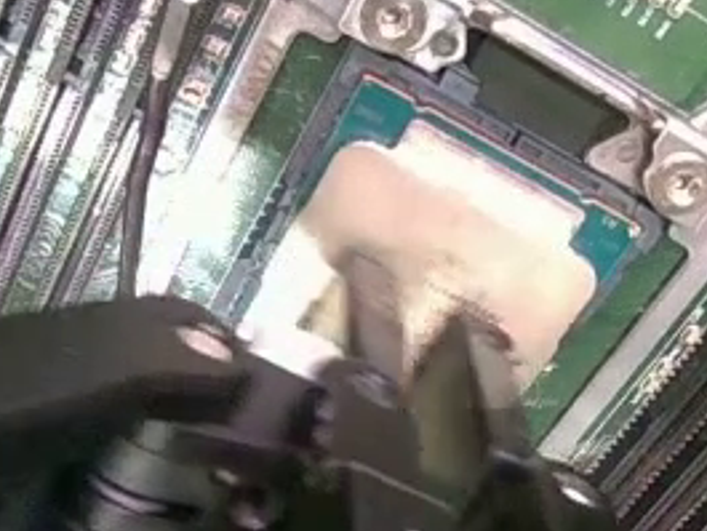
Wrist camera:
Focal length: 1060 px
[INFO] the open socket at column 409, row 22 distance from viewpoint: 14.3 centimeters
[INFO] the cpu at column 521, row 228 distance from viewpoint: 15.3 centimeters
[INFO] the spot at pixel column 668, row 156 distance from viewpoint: 15.0 centimeters
